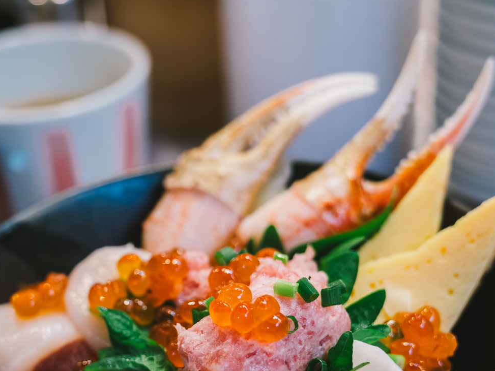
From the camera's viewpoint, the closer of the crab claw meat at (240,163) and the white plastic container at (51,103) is the crab claw meat.
